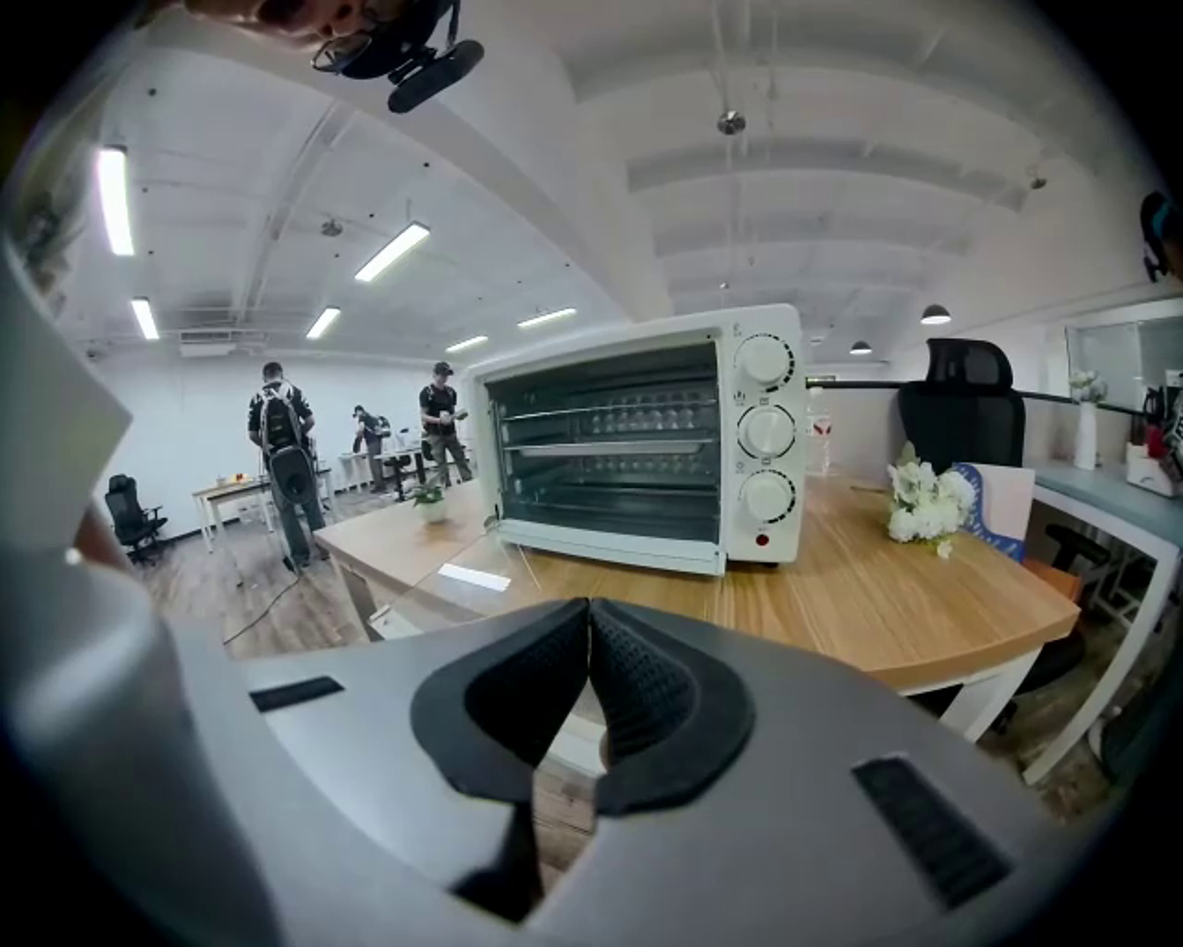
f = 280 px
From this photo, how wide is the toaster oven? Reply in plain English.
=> Around 25.8 cm across.
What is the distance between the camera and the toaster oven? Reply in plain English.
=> Approximately 31.4 cm.
